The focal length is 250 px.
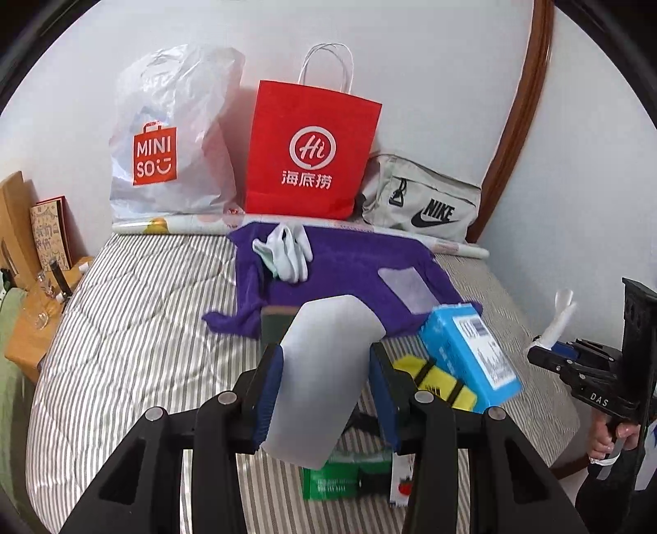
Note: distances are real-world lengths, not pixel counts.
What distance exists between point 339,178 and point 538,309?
2.123ft

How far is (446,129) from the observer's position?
525mm

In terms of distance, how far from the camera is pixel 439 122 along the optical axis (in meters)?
0.509

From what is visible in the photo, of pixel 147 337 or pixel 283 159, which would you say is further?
pixel 283 159

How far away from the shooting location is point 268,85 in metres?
0.315

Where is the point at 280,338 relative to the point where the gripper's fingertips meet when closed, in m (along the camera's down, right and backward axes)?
(0.013, -0.040, -0.091)

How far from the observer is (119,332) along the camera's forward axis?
0.233 metres

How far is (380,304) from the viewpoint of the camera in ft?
1.201

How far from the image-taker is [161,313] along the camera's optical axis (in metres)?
0.273

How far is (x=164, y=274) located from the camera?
0.320 metres

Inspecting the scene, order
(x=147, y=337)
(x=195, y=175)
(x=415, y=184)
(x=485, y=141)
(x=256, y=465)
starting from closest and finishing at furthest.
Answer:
(x=256, y=465), (x=147, y=337), (x=195, y=175), (x=415, y=184), (x=485, y=141)

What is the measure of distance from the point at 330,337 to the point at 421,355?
25.7 cm

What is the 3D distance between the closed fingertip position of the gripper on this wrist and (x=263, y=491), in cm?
16.0

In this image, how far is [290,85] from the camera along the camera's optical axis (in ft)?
1.057

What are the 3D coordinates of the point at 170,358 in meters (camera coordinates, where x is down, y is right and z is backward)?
(0.082, -0.171, -0.235)

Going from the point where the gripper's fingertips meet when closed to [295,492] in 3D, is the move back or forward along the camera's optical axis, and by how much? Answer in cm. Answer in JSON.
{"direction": "forward", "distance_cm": 3.8}

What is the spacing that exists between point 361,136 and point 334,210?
0.164 m

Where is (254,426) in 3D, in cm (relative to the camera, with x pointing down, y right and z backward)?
(4.3, -2.1, -6.6)

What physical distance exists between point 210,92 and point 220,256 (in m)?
0.274

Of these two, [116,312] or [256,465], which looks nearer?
[256,465]

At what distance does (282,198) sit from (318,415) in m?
0.435

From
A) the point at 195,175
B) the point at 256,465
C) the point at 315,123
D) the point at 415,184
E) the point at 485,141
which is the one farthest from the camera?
the point at 485,141

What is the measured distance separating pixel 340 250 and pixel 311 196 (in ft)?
0.421

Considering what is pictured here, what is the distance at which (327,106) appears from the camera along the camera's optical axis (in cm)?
36.0

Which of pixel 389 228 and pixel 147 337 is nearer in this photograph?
pixel 147 337

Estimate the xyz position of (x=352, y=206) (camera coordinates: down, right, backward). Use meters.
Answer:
(-0.166, 0.059, -0.517)

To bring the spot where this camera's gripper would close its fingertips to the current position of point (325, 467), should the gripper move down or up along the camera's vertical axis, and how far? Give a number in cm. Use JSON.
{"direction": "down", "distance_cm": 13.5}
